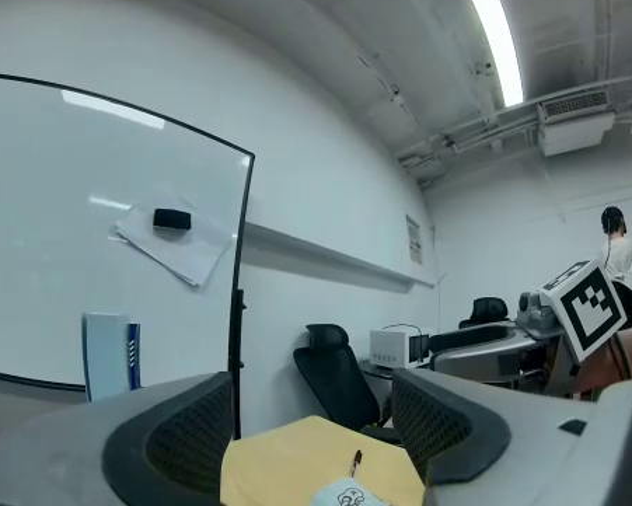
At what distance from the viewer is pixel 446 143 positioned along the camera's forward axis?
2010 millimetres

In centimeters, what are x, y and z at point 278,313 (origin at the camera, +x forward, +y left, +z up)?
(110.6, 20.6, -32.7)

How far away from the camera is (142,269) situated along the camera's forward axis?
48.8 centimetres

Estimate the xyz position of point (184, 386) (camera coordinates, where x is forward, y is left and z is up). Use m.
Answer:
(0.057, 0.045, -0.045)

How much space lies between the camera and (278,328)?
3.549 feet

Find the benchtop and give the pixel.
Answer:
(275, 471)

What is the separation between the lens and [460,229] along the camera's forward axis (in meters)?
2.66

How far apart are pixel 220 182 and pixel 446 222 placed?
3097 mm

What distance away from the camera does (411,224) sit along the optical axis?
2.44 metres

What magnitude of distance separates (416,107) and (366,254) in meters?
1.85

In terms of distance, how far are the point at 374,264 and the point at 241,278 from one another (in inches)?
40.67

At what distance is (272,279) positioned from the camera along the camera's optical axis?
44.49 inches

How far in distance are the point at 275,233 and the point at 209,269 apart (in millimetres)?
481

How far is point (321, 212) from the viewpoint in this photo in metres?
1.30

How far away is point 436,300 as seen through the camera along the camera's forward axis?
2650 millimetres

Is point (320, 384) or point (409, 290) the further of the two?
point (409, 290)

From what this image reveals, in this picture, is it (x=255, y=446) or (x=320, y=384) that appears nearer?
(x=255, y=446)

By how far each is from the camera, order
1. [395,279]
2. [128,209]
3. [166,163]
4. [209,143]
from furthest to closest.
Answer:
[395,279] > [209,143] > [166,163] > [128,209]
